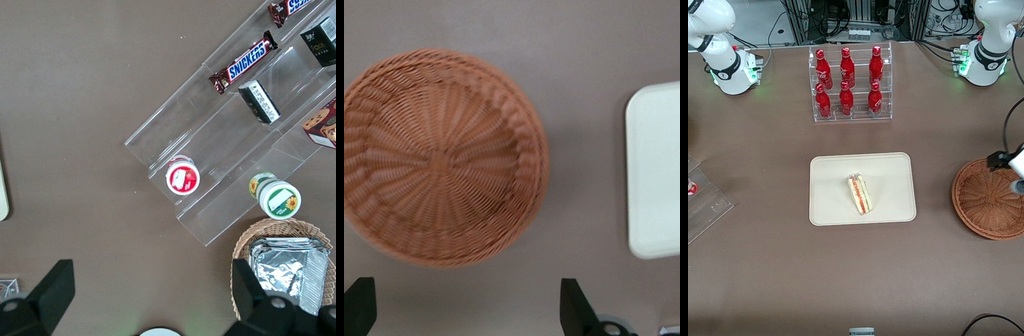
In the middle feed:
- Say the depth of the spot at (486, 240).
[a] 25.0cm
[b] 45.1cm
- [b]
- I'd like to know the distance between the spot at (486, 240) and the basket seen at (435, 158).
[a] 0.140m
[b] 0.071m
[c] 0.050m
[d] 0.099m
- [a]
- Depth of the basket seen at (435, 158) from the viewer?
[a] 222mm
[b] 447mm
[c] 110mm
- [b]
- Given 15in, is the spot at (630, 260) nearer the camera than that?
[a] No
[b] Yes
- [a]
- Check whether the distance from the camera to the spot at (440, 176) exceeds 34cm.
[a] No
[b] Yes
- [b]
